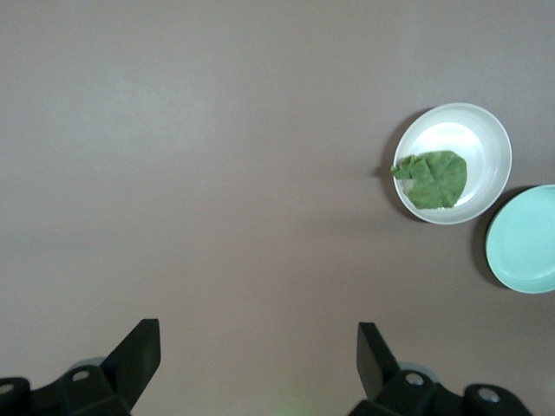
lens-to-beige plate near <477, 138> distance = 559 mm.
viewer distance to the lettuce near <434, 178> = 562 mm.
depth of the surface at <151, 334> = 141 mm.
